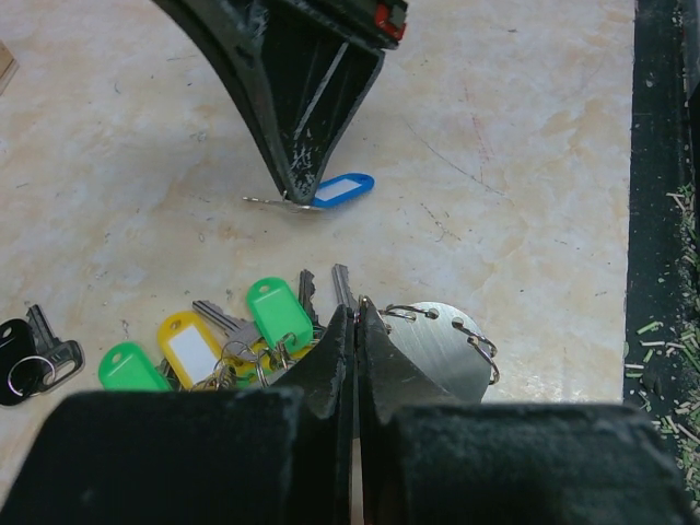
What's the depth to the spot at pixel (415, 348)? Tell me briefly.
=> Roughly 149 mm.
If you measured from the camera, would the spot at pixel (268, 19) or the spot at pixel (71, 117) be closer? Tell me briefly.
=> The spot at pixel (268, 19), it seems.
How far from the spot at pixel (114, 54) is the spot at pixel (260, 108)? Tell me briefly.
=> My estimate is 264 mm.
